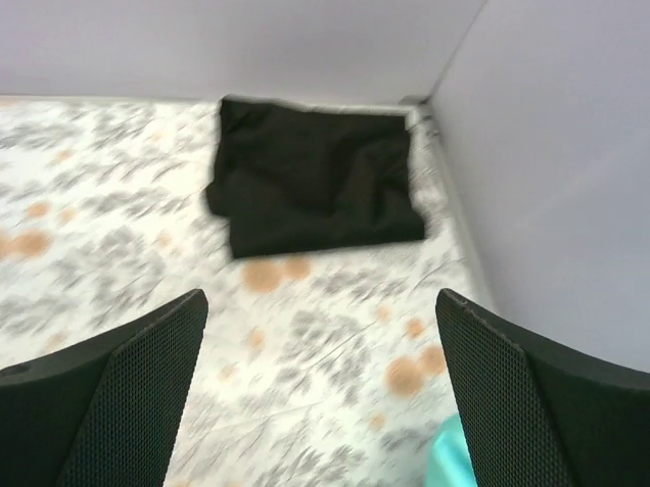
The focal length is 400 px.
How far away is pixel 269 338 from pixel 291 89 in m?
0.326

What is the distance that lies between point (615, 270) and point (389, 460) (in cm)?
26.7

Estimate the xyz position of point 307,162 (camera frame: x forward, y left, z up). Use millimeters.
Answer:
(472, 21, 95)

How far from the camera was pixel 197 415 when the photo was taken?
0.356 meters

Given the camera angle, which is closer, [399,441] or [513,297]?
[399,441]

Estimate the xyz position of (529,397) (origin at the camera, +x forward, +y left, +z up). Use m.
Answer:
(0.081, -0.042, -0.032)

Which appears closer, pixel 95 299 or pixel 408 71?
pixel 95 299

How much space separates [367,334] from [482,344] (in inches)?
12.76

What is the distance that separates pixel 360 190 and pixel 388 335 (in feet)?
0.531

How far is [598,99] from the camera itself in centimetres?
35.0

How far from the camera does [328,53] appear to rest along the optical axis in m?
0.491

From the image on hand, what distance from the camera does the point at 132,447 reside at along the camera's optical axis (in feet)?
0.303

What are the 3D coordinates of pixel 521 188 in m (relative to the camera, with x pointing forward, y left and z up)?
(0.443, -0.218, 0.061)

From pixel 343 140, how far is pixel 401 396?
0.979ft

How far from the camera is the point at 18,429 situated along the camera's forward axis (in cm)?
5.9

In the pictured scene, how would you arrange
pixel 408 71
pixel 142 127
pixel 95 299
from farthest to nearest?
pixel 408 71 → pixel 142 127 → pixel 95 299

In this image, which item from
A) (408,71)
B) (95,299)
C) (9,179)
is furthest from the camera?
(408,71)

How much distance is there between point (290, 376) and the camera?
0.387m

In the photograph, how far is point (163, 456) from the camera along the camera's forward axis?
0.110m

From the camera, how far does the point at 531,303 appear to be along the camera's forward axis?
44.3 centimetres

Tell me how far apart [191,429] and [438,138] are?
484 mm

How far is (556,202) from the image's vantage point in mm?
400

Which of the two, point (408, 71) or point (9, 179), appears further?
point (408, 71)
